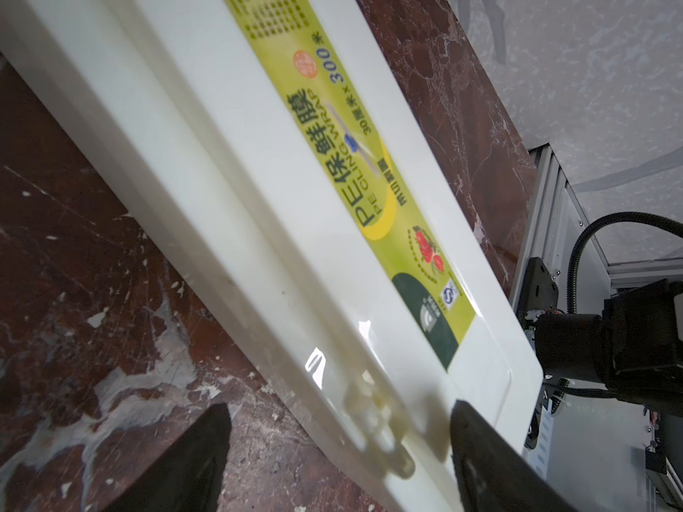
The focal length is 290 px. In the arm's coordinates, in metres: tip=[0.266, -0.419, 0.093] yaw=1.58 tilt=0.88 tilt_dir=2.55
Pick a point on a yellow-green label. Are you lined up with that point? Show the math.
Yellow-green label: at (281, 27)
Spot straight below the gripper: (338, 416)
Offset right in the picture ≈ -0.033 m
Offset up in the picture ≈ 0.109 m
Picture right, in the arm's axes = (cos(yaw), sin(yaw)) = (cos(1.58), sin(1.58)) = (-0.009, 1.000)
Picture up, in the arm's axes = (-sin(yaw), cos(yaw)) = (-1.000, -0.009)
Move = offset right × picture right + offset up × picture up = -0.033 × (-0.009, 1.000) + 0.109 × (-1.000, -0.009) = (-0.109, -0.034) m
Goal = tip + move = (0.266, -0.419) + (-0.109, -0.034) = (0.157, -0.453) m
Length of the move = √((-0.109)² + (-0.034)²) = 0.114 m
Lined up (within 0.02 m)? 0.114 ≥ 0.02, so no
